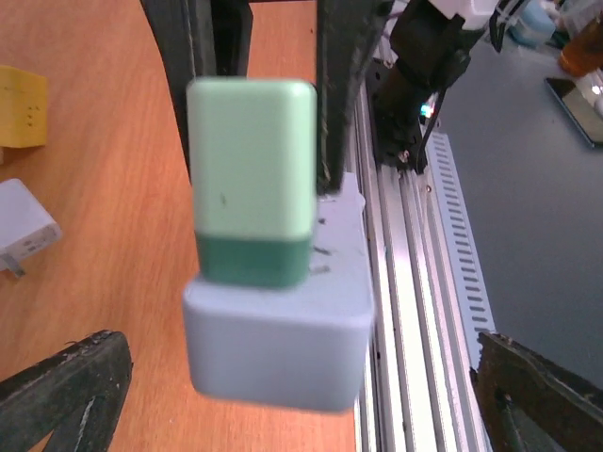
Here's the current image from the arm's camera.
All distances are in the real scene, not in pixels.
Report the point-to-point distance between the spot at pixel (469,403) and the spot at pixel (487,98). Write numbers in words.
four hundred seventy-nine millimetres

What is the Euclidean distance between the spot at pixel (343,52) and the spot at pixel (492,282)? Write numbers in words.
three hundred ninety-eight millimetres

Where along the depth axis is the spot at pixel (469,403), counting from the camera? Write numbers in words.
three hundred twenty-eight millimetres

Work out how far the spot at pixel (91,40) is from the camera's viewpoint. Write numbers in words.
four hundred nine millimetres

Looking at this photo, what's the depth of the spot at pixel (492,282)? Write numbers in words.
four hundred seven millimetres

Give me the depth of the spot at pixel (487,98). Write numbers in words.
five hundred ninety-seven millimetres

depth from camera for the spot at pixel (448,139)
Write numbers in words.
five hundred eleven millimetres

